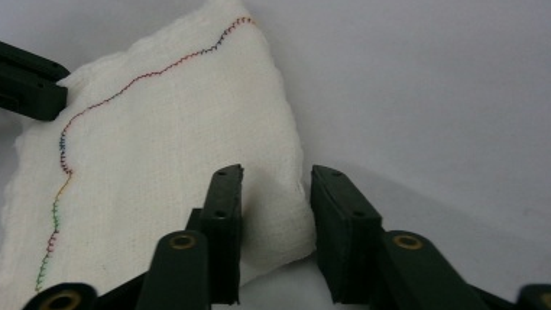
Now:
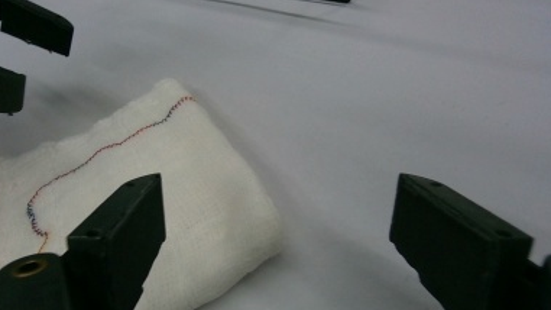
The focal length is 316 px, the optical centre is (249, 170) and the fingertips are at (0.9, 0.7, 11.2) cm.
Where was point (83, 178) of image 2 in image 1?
[114, 113]
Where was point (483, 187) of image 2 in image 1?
out of view
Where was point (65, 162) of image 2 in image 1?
[100, 90]
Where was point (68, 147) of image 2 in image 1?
[105, 70]
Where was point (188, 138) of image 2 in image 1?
[237, 77]
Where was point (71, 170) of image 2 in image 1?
[105, 100]
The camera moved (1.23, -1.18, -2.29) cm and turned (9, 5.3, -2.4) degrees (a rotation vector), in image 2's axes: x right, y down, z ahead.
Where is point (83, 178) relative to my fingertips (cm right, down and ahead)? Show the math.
In image 1: (114, 113)
Lens distortion: small, but there's too little parallax to triangulate reliably
Depth by eye: about 17.0 cm
Right of the camera = (x - centre x) * depth / focal length = (83 - 249) * 17.0 / 316 = -8.9 cm
Down from the camera = (y - centre y) * depth / focal length = (178 - 170) * 17.0 / 316 = 0.4 cm
From the fingertips = (right, down, depth) - fingertips = (-8.9, 0.4, 17.0) - (0.9, 0.7, 11.2) = (-9.8, -0.3, 5.8) cm
Is that point where the fingertips would close? no
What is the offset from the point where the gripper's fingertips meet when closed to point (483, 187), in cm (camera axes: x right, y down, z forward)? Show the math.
In image 1: out of view, so can't triangulate
Depth by eye: about 13.3 cm
Right of the camera: about 10.0 cm
Down from the camera: about 0.7 cm
From the fingertips = (right, down, depth) - fingertips = (10.0, 0.7, 13.3) - (0.9, 0.7, 11.2) = (9.1, 0.0, 2.1) cm
Is that point where the fingertips would close? no
